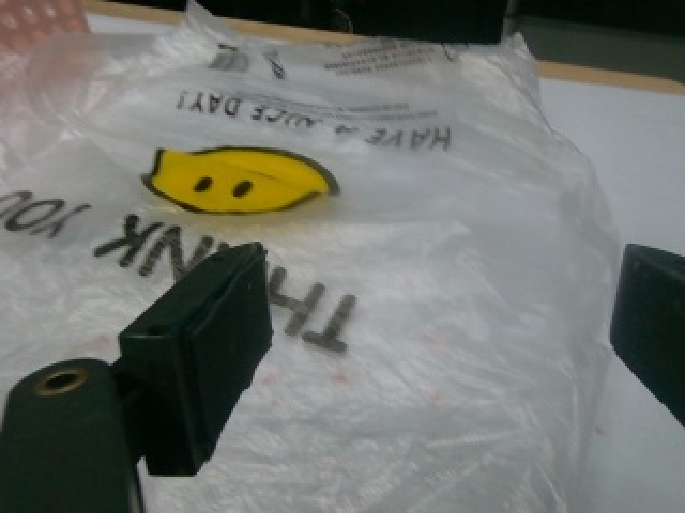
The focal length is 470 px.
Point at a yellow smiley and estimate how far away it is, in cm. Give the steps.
Position in the image: (234, 178)
Edges: (144, 180), (335, 180)
Span in pixels = 335 - 144 = 191 px
True span ~ 11.0 cm
Depth = focal length * true span / span in pixels = 470 * 11.0 / 191 = 27.1 cm
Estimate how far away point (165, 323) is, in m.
0.067
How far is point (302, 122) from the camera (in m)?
0.317
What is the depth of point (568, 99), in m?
0.357
